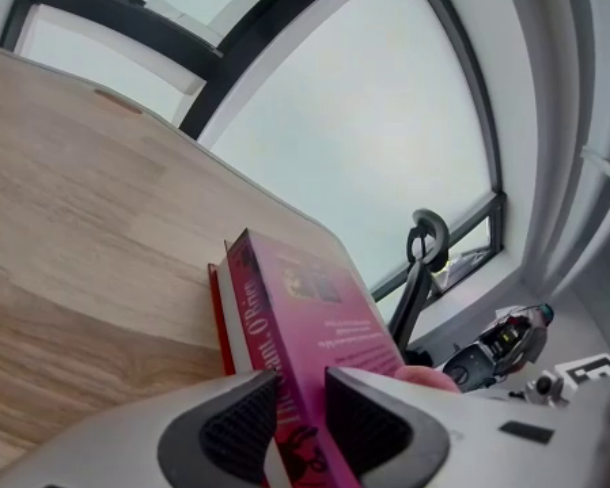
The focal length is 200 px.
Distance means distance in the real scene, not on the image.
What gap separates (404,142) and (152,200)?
3.518 feet

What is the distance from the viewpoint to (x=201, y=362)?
4.75 inches

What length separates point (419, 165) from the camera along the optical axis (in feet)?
3.33

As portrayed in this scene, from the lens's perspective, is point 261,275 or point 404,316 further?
point 404,316

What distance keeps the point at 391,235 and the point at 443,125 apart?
0.71 meters

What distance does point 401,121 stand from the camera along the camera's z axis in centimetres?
85.3

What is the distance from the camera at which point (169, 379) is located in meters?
0.10

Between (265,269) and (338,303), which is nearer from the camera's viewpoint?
(265,269)

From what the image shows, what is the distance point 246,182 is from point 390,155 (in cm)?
81.1

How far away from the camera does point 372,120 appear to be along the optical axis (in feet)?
2.73

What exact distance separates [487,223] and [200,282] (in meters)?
2.21

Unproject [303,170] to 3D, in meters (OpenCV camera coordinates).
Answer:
(-0.005, -0.333, 0.914)

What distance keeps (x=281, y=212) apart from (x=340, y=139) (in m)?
0.59

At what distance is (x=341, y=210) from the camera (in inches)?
42.85

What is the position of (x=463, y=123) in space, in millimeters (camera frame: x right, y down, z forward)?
(856, -679, 896)

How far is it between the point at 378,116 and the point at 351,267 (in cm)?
70.8

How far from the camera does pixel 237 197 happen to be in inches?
13.83

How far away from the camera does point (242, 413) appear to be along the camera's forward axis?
2.67 inches

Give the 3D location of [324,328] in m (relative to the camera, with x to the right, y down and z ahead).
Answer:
(0.014, 0.060, 0.138)

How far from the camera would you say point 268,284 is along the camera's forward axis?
13.2 centimetres

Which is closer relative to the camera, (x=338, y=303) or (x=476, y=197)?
(x=338, y=303)

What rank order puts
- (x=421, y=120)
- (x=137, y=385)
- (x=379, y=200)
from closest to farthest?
1. (x=137, y=385)
2. (x=421, y=120)
3. (x=379, y=200)

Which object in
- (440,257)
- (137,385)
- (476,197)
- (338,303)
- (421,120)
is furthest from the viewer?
(476,197)
